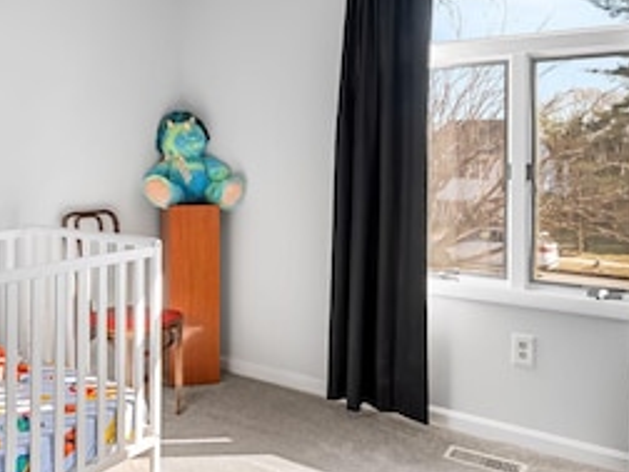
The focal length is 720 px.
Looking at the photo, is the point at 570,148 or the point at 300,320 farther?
the point at 300,320

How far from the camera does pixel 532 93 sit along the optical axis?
10.3 ft

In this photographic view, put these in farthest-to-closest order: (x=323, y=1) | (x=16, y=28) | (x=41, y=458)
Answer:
(x=323, y=1), (x=16, y=28), (x=41, y=458)

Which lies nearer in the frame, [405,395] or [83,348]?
[83,348]

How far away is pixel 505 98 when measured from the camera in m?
3.20

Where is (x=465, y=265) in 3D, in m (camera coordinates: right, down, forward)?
(0.63, 0.13, 3.36)

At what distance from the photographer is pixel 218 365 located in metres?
3.68

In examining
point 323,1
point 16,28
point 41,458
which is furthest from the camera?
point 323,1

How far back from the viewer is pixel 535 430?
3132 mm

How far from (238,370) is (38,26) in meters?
2.02

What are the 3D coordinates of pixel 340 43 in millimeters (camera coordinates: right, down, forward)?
(102, -907, 3423)

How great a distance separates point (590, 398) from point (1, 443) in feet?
7.22

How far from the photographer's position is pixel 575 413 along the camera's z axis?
3054mm

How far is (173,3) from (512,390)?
99.5 inches

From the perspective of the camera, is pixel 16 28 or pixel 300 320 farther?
pixel 300 320

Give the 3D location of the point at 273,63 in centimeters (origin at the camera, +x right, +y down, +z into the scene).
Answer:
(-22, -87, 360)

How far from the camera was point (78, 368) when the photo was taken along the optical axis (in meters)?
2.14

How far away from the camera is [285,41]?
11.7 feet

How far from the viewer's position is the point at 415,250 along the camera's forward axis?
3.16 m

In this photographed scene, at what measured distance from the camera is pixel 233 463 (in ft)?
9.07

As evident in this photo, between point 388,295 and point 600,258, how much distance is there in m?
0.83

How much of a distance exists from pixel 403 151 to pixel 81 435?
5.85 ft

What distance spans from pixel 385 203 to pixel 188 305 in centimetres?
113
